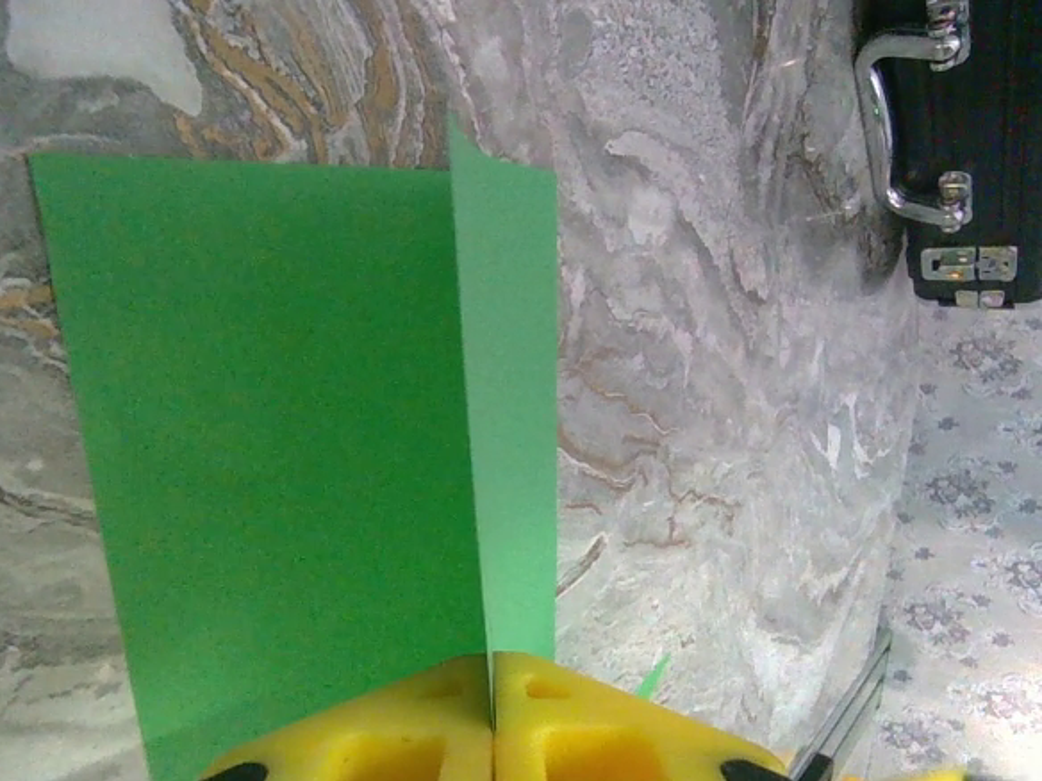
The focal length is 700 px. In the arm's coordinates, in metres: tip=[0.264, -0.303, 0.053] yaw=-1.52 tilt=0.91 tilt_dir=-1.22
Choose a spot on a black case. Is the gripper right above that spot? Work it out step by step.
Black case: at (953, 143)
Going straight down, the gripper lands at: (330, 617)
Error right in the picture ≈ 0.318 m
Error up in the picture ≈ 0.110 m
Picture right, in the arm's axes = (cos(yaw), sin(yaw)) = (cos(-1.52), sin(-1.52)) = (0.051, -0.999)
Picture up, in the arm's axes = (-sin(yaw), cos(yaw)) = (0.999, 0.051)
Move = error right × picture right + error up × picture up = 0.318 × (0.051, -0.999) + 0.110 × (0.999, 0.051) = (0.126, -0.312) m
New position = tip + move = (0.264, -0.303) + (0.126, -0.312) = (0.390, -0.615) m
Distance to move = √(0.126² + (-0.312)²) = 0.336 m
Lined up (within 0.02 m)? 0.336 ≥ 0.02, so no
